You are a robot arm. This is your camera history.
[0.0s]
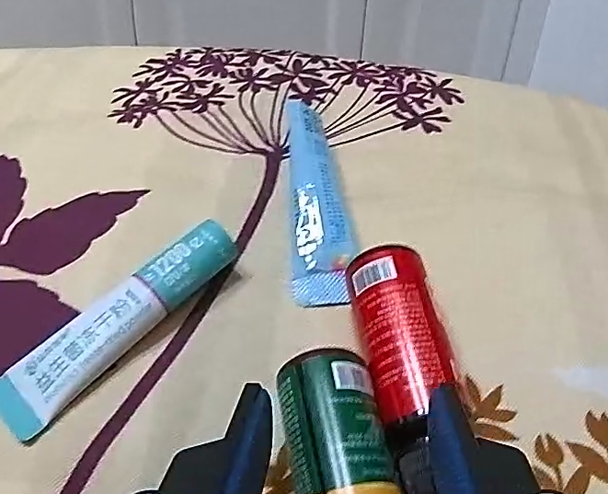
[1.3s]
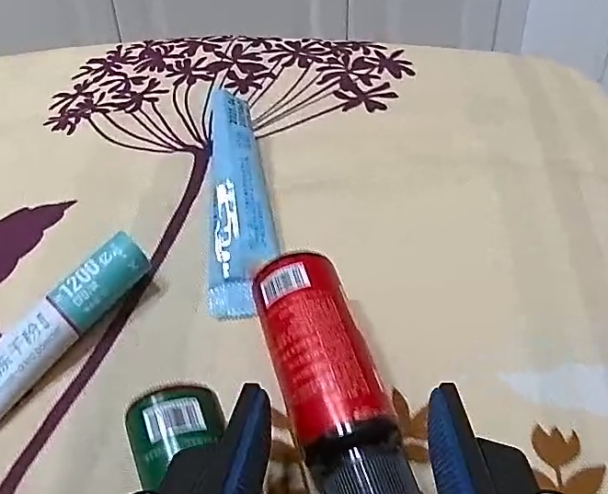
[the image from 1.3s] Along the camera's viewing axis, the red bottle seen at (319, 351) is 0.129 meters out.
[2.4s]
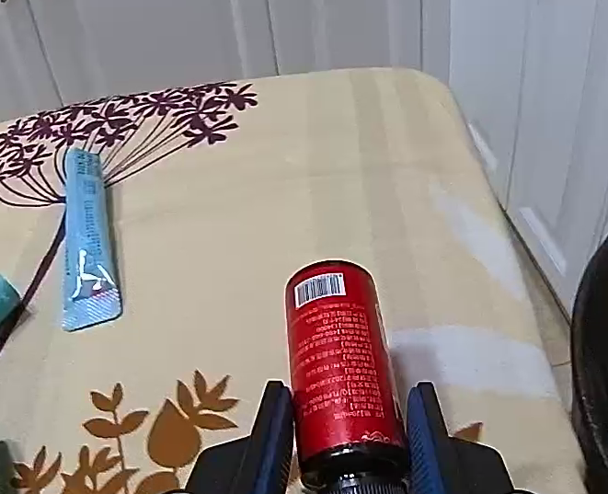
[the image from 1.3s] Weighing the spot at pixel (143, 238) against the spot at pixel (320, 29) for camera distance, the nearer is the spot at pixel (143, 238).
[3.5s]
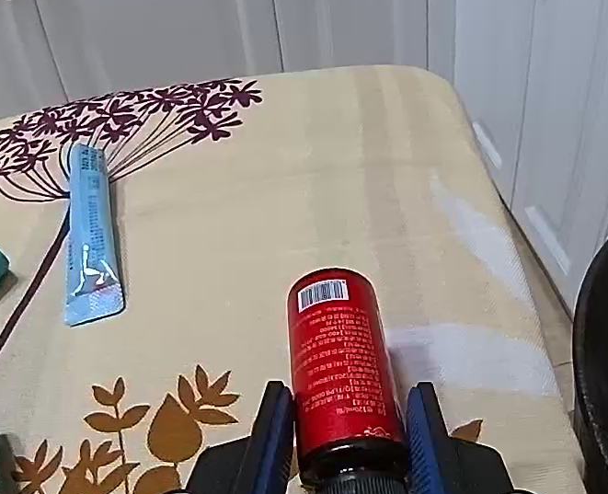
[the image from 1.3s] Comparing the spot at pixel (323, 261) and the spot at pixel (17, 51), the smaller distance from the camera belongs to the spot at pixel (323, 261).
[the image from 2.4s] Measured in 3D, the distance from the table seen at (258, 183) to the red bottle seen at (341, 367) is 0.127 meters.
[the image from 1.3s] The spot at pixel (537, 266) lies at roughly 0.167 meters from the camera.
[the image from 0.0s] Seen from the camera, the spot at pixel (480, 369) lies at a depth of 0.158 meters.
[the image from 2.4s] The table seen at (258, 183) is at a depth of 0.233 meters.
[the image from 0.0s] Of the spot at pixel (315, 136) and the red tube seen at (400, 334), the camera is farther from the spot at pixel (315, 136).
